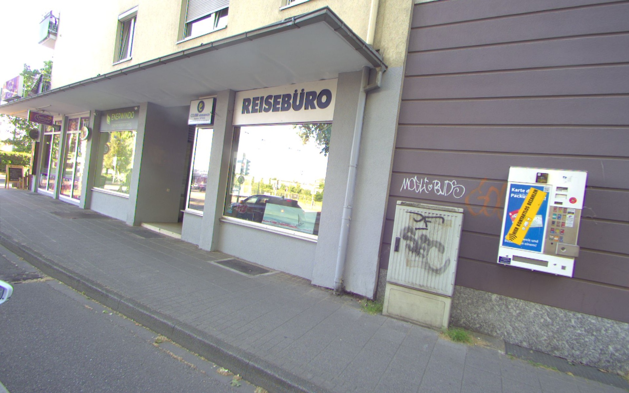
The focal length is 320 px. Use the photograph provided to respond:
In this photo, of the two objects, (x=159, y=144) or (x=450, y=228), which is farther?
(x=159, y=144)

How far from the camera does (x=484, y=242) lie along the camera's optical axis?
3.81 meters

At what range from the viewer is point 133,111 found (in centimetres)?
917

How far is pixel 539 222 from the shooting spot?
11.0ft

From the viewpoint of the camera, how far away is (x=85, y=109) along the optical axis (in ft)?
34.3

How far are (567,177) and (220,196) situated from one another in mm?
5493

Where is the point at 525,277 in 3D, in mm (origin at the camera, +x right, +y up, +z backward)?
(2319, -767, -3576)

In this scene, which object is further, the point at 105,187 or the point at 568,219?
the point at 105,187

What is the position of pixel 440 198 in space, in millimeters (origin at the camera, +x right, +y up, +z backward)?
(1561, 79, -4066)

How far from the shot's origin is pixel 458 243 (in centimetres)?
364

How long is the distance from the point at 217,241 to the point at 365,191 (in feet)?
11.5

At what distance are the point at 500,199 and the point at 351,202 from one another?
71.6 inches

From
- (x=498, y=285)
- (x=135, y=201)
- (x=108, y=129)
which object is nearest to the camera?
(x=498, y=285)

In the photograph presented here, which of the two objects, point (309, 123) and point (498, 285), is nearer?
point (498, 285)

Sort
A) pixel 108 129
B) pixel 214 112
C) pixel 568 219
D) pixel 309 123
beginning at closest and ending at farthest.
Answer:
1. pixel 568 219
2. pixel 309 123
3. pixel 214 112
4. pixel 108 129

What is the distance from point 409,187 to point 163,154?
7.26 m

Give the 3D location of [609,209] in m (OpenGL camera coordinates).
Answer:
(3.01, -0.04, -3.31)

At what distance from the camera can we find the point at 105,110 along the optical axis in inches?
406

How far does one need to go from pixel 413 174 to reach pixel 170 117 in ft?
24.1

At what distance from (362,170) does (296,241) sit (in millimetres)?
1668

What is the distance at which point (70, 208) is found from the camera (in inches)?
415

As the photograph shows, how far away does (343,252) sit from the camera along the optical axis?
177 inches

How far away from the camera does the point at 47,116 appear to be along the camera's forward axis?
12.1 meters
